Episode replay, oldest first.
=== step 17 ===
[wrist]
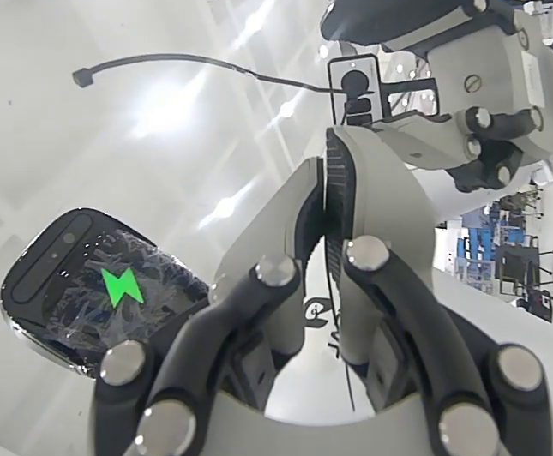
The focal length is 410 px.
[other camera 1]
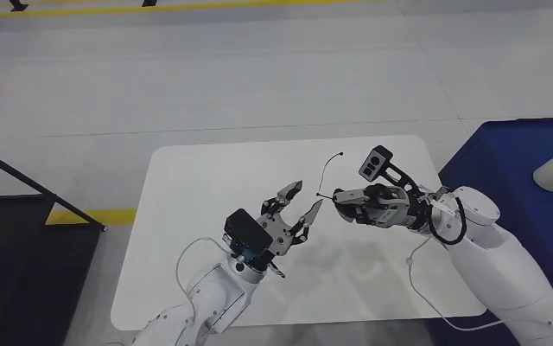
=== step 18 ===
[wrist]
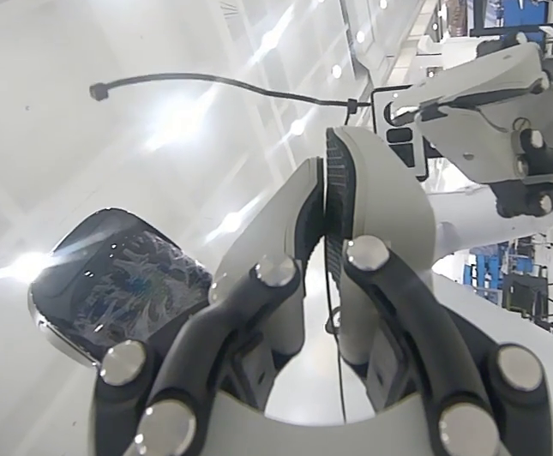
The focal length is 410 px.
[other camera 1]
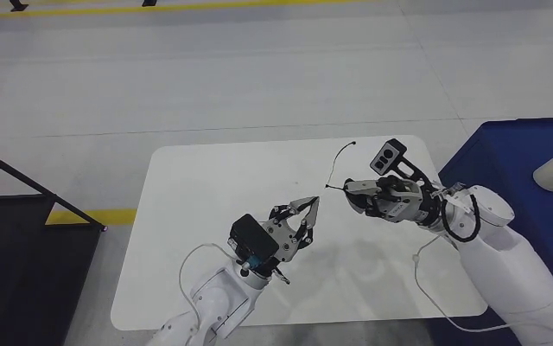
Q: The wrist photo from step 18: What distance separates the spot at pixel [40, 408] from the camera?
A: 3809 mm, roughly.
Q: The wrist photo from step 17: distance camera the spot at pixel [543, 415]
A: Maybe 67 mm.
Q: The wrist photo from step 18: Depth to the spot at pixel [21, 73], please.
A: Roughly 3181 mm.
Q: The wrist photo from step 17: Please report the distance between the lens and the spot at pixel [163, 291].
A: Approximately 487 mm.
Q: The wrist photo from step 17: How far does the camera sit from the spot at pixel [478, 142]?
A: Approximately 171 mm.
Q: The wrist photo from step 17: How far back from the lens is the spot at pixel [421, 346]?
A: Depth: 74 mm.
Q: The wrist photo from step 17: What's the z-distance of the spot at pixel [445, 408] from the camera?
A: Approximately 66 mm.
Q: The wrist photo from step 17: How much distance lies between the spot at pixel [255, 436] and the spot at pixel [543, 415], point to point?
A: It comes to 46 mm.
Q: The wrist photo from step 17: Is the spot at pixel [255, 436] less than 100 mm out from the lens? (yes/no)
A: Yes.
